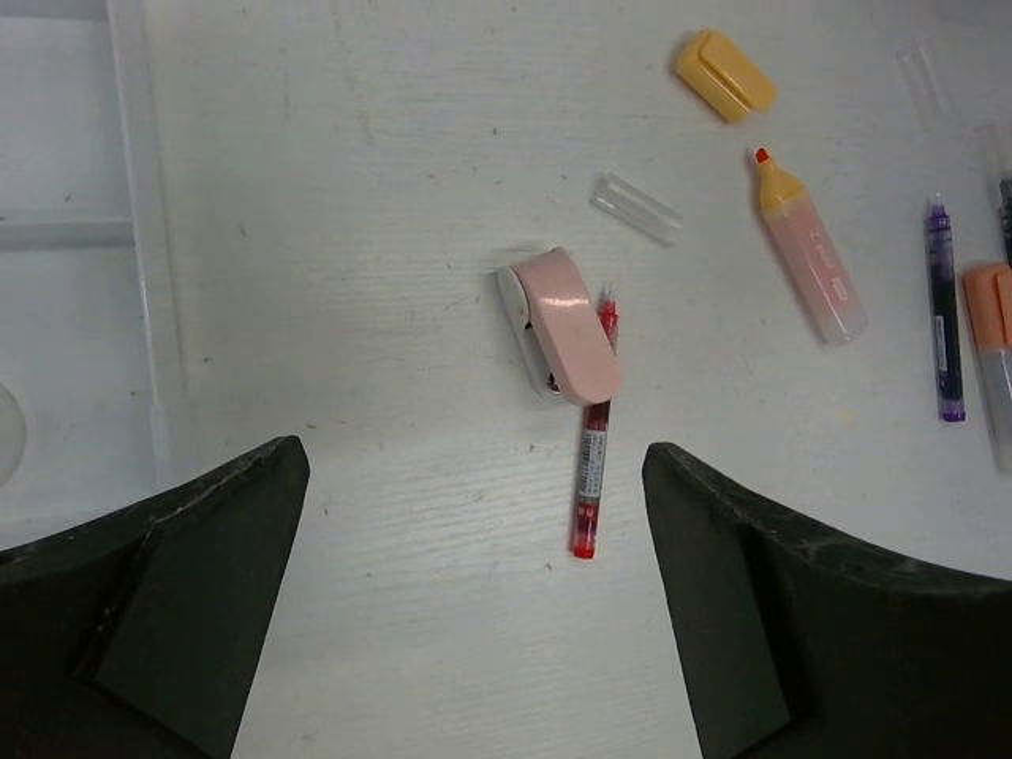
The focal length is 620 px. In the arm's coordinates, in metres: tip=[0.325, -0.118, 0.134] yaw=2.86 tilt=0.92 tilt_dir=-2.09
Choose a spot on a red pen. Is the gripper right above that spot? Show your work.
Red pen: at (593, 459)
Spot straight below the gripper: (404, 425)
Gap right in the picture ≈ 0.083 m
Gap up in the picture ≈ -0.016 m
Picture right, in the arm's axes = (cos(yaw), sin(yaw)) = (cos(2.86), sin(2.86)) = (-0.961, 0.278)
Picture up, in the arm's axes = (-sin(yaw), cos(yaw)) = (-0.278, -0.961)
Move = gap right · picture right + gap up · picture up = 0.083 · (-0.961, 0.278) + (-0.016) · (-0.278, -0.961) = (-0.075, 0.038) m
New position = tip + move = (0.325, -0.118) + (-0.075, 0.038) = (0.250, -0.080) m
Length of the move = √((-0.075)² + 0.038²) = 0.084 m
Lined up (within 0.02 m)? 0.084 ≥ 0.02, so no
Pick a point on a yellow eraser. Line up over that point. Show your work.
Yellow eraser: at (725, 75)
Spot straight below the gripper: (404, 425)
Gap right in the picture ≈ 0.139 m
Gap up in the picture ≈ 0.156 m
Picture right, in the arm's axes = (cos(yaw), sin(yaw)) = (cos(2.86), sin(2.86)) = (-0.961, 0.278)
Picture up, in the arm's axes = (-sin(yaw), cos(yaw)) = (-0.278, -0.961)
Move = gap right · picture right + gap up · picture up = 0.139 · (-0.961, 0.278) + 0.156 · (-0.278, -0.961) = (-0.177, -0.111) m
New position = tip + move = (0.325, -0.118) + (-0.177, -0.111) = (0.148, -0.229) m
Length of the move = √((-0.177)² + (-0.111)²) = 0.209 m
Already lined up (within 0.02 m)? 0.209 ≥ 0.02, so no
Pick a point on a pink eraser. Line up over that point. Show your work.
Pink eraser: at (566, 326)
Spot straight below the gripper: (404, 425)
Gap right in the picture ≈ 0.057 m
Gap up in the picture ≈ 0.039 m
Picture right, in the arm's axes = (cos(yaw), sin(yaw)) = (cos(2.86), sin(2.86)) = (-0.961, 0.278)
Picture up, in the arm's axes = (-sin(yaw), cos(yaw)) = (-0.278, -0.961)
Move = gap right · picture right + gap up · picture up = 0.057 · (-0.961, 0.278) + 0.039 · (-0.278, -0.961) = (-0.066, -0.022) m
New position = tip + move = (0.325, -0.118) + (-0.066, -0.022) = (0.259, -0.140) m
Length of the move = √((-0.066)² + (-0.022)²) = 0.070 m
Already lined up (within 0.02 m)? 0.070 ≥ 0.02, so no
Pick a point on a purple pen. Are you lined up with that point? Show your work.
Purple pen: at (943, 307)
Spot straight below the gripper: (404, 425)
Gap right in the picture ≈ 0.282 m
Gap up in the picture ≈ 0.058 m
Picture right, in the arm's axes = (cos(yaw), sin(yaw)) = (cos(2.86), sin(2.86)) = (-0.961, 0.278)
Picture up, in the arm's axes = (-sin(yaw), cos(yaw)) = (-0.278, -0.961)
Move = gap right · picture right + gap up · picture up = 0.282 · (-0.961, 0.278) + 0.058 · (-0.278, -0.961) = (-0.287, 0.023) m
New position = tip + move = (0.325, -0.118) + (-0.287, 0.023) = (0.038, -0.095) m
Length of the move = √((-0.287)² + 0.023²) = 0.288 m
Lined up (within 0.02 m)? 0.288 ≥ 0.02, so no
